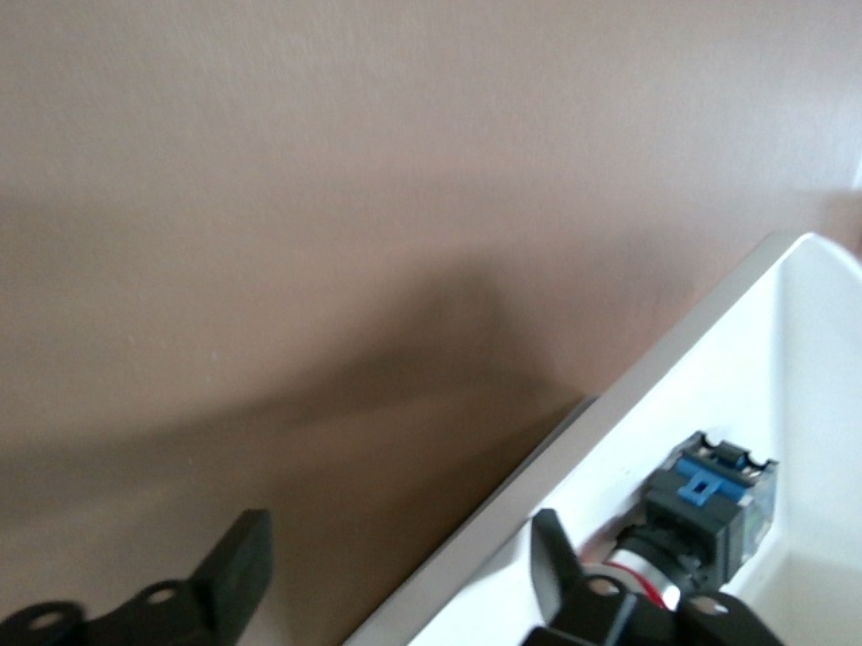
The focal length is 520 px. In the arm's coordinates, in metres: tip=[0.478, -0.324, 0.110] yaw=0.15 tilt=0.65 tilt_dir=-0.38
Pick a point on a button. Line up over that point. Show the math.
Button: pixel (707, 499)
Spot straight below the gripper: (402, 526)
Offset right in the image ≈ 0.095 m
Offset up in the image ≈ -0.005 m, after correcting for the viewing angle (in raw pixels, the point is above the landing spot)
Image right, in the arm's axes = (cos(yaw), sin(yaw)) = (cos(0.15), sin(0.15)) = (0.989, 0.149)
Image up, in the arm's axes = (-sin(yaw), cos(yaw)) = (-0.149, 0.989)
Move = offset right * image right + offset up * image up = 0.095 * (0.989, 0.149) + (-0.005) * (-0.149, 0.989) = (0.095, 0.009) m
Target = tip + move = (0.478, -0.324) + (0.095, 0.009) = (0.573, -0.315) m
Length of the move = sqrt(0.095^2 + 0.009^2) = 0.095 m
Lined up to begin with (within 0.02 m)? 0.095 >= 0.02, so no
